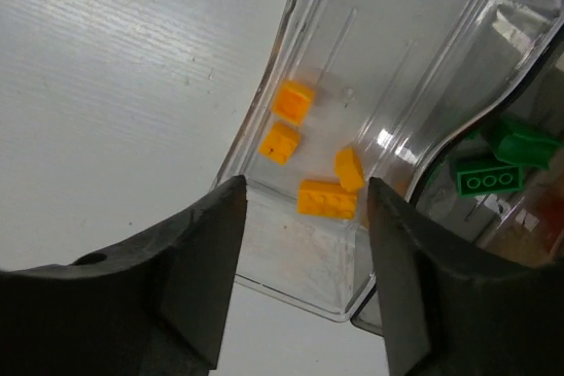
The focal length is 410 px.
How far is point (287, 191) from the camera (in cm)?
23.3
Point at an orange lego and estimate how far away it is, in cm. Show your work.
Pixel: (319, 199)
Edges: (299, 196), (356, 203)
Span in pixels = sqrt((356 - 299)^2 + (203 - 196)^2) = 57 px
Real span ≈ 3.1 cm
Distance from the camera = focal length * real span / span in pixels = 410 * 3.1 / 57 = 22.3 cm
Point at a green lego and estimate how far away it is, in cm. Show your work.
Pixel: (480, 176)
Edges: (486, 156), (490, 192)
Span in pixels = sqrt((490 - 486)^2 + (192 - 156)^2) = 36 px
Real span ≈ 1.9 cm
Distance from the camera = focal length * real span / span in pixels = 410 * 1.9 / 36 = 21.6 cm
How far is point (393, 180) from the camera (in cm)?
22.5
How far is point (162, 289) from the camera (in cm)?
7.5
